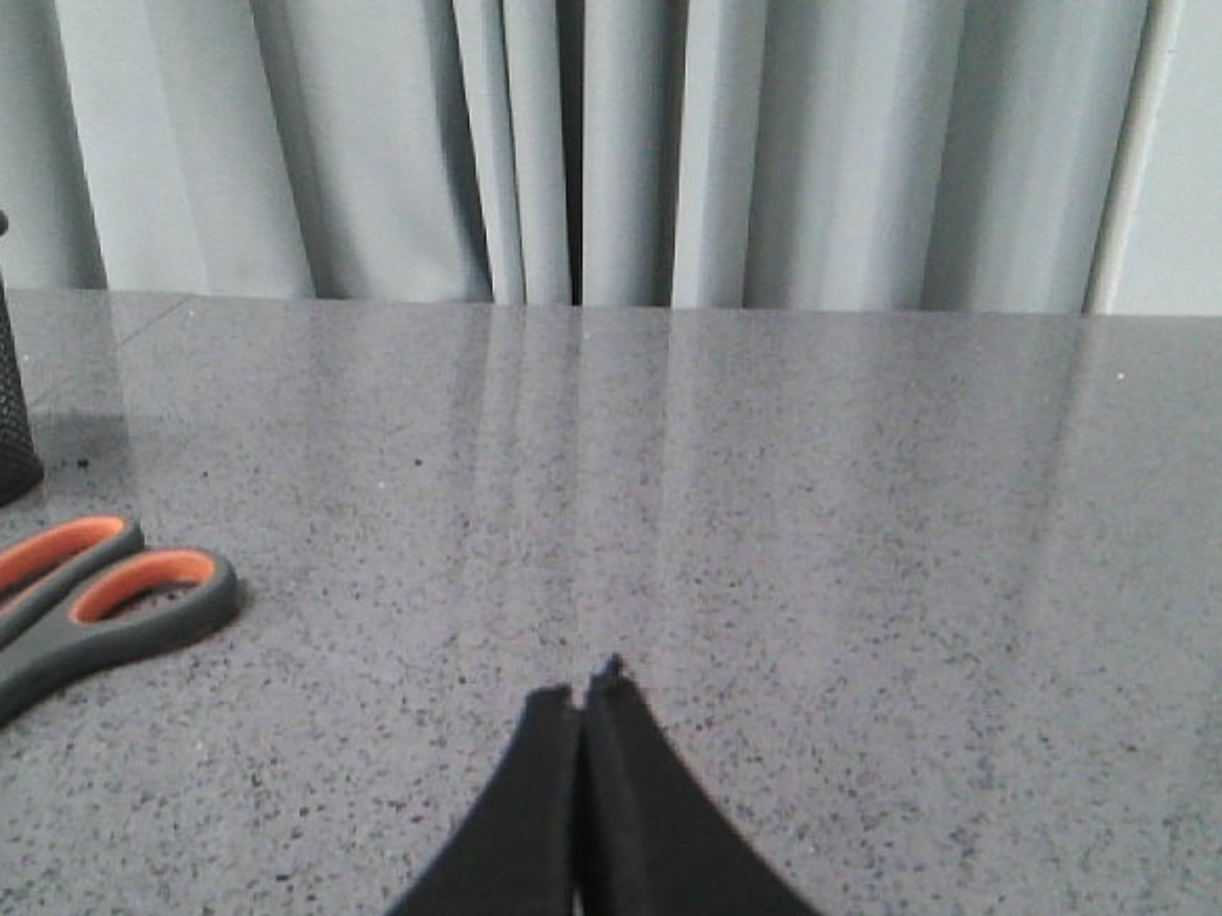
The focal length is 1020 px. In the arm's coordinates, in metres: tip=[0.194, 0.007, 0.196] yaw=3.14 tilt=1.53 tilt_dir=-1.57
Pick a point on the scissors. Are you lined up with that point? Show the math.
Scissors: at (40, 617)
Going straight down, the gripper lands: below the image
Error right in the image ~ -0.151 m
Error up in the image ~ 0.156 m
Image right, in the arm's axes = (cos(yaw), sin(yaw)) = (cos(3.14), sin(3.14)) = (-1.000, 0.002)
Image up, in the arm's axes = (-sin(yaw), cos(yaw)) = (-0.002, -1.000)
Move = error right * image right + error up * image up = -0.151 * (-1.000, 0.002) + 0.156 * (-0.002, -1.000) = (0.151, -0.156) m
Goal = tip + move = (0.194, 0.007) + (0.151, -0.156) = (0.345, -0.149) m
Length of the move = sqrt(0.151**2 + (-0.156)**2) = 0.217 m
Lined up (within 0.02 m)? 0.217 >= 0.02, so no
